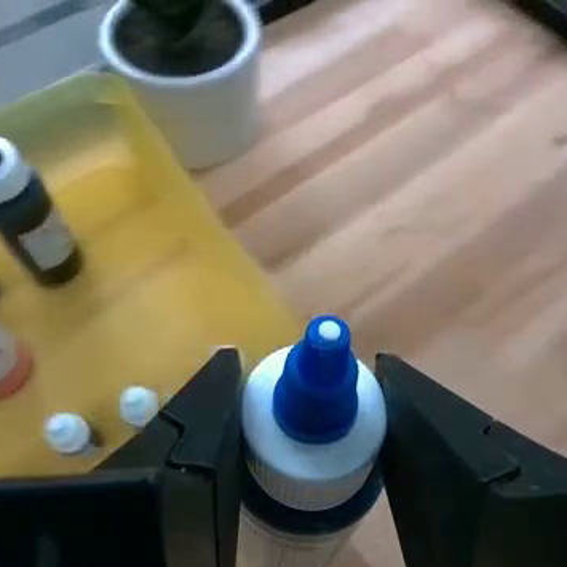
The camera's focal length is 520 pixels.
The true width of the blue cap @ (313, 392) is 1.2 cm.
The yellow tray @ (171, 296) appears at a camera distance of 31.3 cm.
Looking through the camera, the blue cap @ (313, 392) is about 7.9 cm away.
